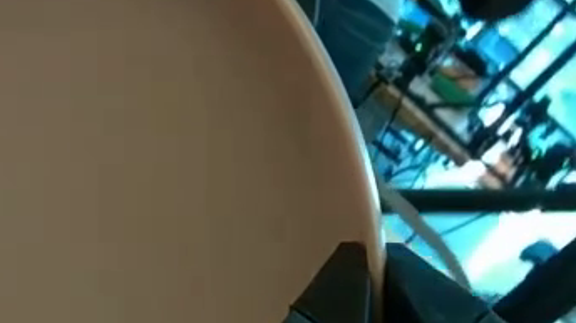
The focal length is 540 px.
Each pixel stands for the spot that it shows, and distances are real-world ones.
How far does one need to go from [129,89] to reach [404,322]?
91 millimetres

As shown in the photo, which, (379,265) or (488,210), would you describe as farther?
(488,210)

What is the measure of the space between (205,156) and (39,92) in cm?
5.0

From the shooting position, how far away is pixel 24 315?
0.501 ft

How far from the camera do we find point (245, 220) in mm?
127

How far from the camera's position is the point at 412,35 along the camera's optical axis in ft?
7.201

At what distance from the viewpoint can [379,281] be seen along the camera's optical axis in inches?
3.43

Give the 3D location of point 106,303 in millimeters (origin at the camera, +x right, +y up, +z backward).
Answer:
(-48, -38, -145)

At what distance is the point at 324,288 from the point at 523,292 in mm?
446

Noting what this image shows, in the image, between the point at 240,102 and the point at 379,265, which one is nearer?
the point at 379,265

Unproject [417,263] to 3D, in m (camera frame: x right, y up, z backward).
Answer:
(0.022, -0.017, -0.091)

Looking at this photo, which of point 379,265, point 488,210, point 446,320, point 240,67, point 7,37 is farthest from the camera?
point 488,210

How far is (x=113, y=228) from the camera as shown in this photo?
142 millimetres

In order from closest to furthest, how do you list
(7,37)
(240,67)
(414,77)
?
(240,67) → (7,37) → (414,77)

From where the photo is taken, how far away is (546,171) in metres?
1.945

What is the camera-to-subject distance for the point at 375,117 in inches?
76.48

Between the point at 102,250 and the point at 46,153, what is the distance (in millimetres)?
30

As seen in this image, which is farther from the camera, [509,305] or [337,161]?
[509,305]

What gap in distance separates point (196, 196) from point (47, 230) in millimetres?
47

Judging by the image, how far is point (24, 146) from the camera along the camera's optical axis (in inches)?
5.81

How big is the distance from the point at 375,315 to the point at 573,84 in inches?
136.90

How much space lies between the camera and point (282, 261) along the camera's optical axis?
0.403 feet

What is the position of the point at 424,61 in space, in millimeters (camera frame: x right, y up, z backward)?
(536, 393, -2105)
